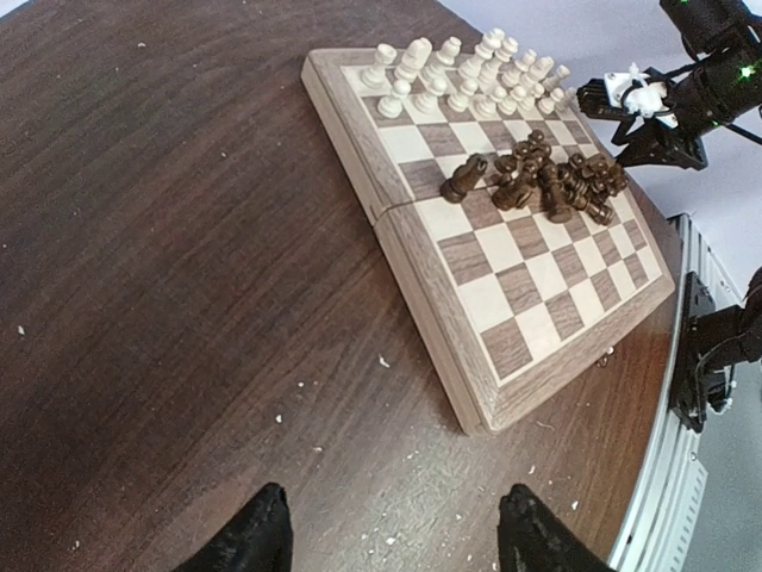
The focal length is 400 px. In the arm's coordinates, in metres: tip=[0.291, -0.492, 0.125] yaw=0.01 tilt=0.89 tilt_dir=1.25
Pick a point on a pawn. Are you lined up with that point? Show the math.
Pawn: pixel (389, 106)
Where the gripper would land if lowered vertically: (313, 479)
Offset right in the image ~ 0.023 m
Offset up in the image ~ 0.228 m
Image right, in the arm's axes = (cos(yaw), sin(yaw)) = (cos(0.01), sin(0.01)) = (1.000, 0.010)
Image up, in the arm's axes = (-sin(yaw), cos(yaw)) = (-0.010, 1.000)
Move = offset right * image right + offset up * image up = 0.023 * (1.000, 0.010) + 0.228 * (-0.010, 1.000) = (0.021, 0.228) m
New position = tip + move = (0.291, -0.492) + (0.021, 0.228) = (0.312, -0.264) m
Distance to move = sqrt(0.021**2 + 0.228**2) = 0.229 m
Lined up (within 0.02 m)? 0.229 >= 0.02, so no
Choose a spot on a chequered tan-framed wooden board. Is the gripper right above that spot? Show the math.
Chequered tan-framed wooden board: pixel (519, 298)
Where the gripper would land if lowered vertically: (313, 479)
Offset right in the image ~ 0.119 m
Offset up in the image ~ 0.109 m
Image right, in the arm's axes = (cos(yaw), sin(yaw)) = (cos(0.01), sin(0.01)) = (1.000, 0.010)
Image up, in the arm's axes = (-sin(yaw), cos(yaw)) = (-0.010, 1.000)
Move = offset right * image right + offset up * image up = 0.119 * (1.000, 0.010) + 0.109 * (-0.010, 1.000) = (0.118, 0.110) m
New position = tip + move = (0.291, -0.492) + (0.118, 0.110) = (0.409, -0.382) m
Distance to move = sqrt(0.118**2 + 0.110**2) = 0.161 m
Lined up (within 0.02 m)? 0.161 >= 0.02, so no
